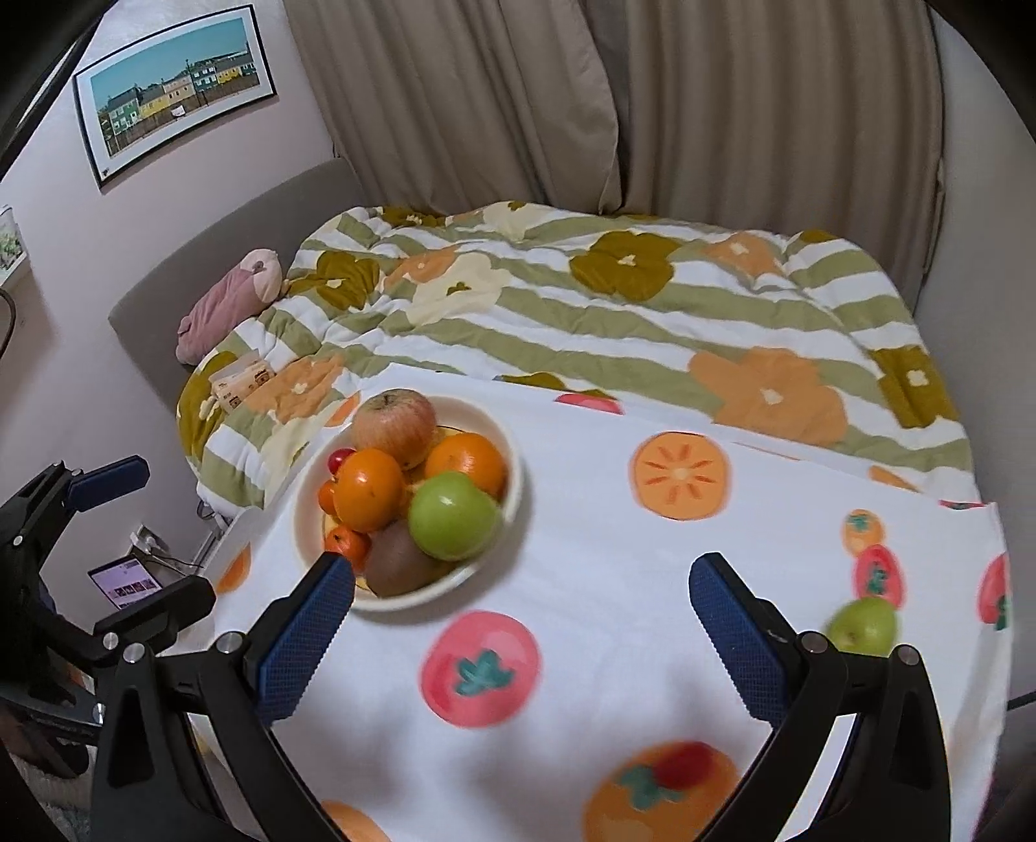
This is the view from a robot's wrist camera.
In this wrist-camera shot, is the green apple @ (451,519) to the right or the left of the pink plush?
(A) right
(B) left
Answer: (A) right
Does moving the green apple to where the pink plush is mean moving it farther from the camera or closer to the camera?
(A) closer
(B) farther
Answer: (B) farther
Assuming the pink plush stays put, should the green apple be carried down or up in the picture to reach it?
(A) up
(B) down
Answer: (A) up
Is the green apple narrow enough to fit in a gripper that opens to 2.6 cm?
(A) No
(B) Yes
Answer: (A) No
